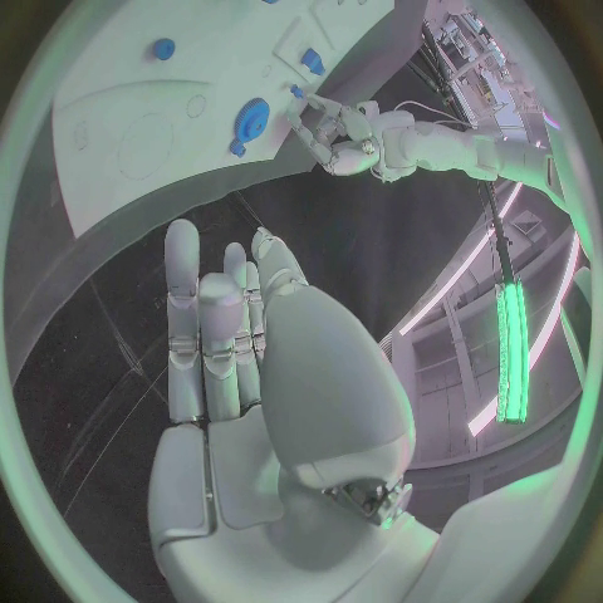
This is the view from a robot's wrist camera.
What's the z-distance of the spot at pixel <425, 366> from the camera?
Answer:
228.8 cm
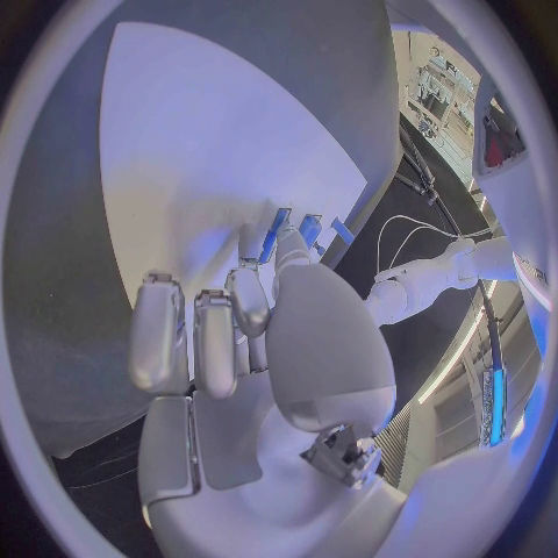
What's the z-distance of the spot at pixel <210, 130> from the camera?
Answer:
6.2 cm
